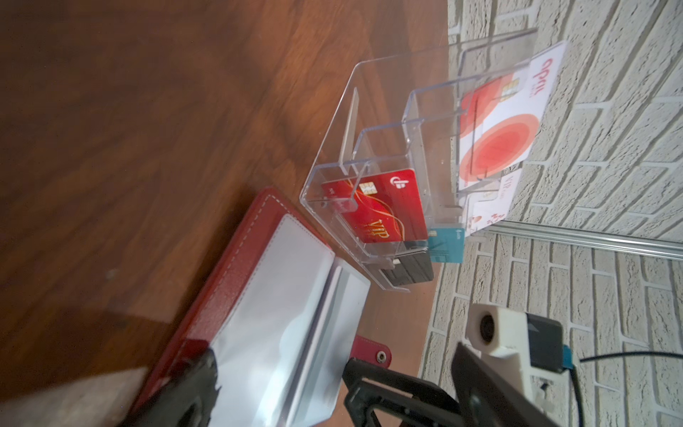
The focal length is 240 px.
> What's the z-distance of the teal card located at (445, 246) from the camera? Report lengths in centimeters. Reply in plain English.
Measured from the camera, the teal card located at (445, 246) is 23.7 centimetres away.
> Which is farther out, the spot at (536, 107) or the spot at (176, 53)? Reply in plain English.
Seen from the camera, of the spot at (536, 107) and the spot at (176, 53) the further one is the spot at (536, 107).
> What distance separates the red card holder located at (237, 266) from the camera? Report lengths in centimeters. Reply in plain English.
The distance between the lens and the red card holder located at (237, 266) is 9.4 centimetres.
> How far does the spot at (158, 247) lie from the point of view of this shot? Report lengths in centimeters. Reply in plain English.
The spot at (158, 247) appears at a camera distance of 7.6 centimetres.
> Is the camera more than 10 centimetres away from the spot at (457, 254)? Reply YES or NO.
YES
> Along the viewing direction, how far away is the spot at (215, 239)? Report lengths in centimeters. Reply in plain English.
In this image, the depth of the spot at (215, 239) is roughly 9.3 centimetres.
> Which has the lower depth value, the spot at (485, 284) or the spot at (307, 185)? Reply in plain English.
Between the spot at (485, 284) and the spot at (307, 185), the lens is nearest to the spot at (307, 185).
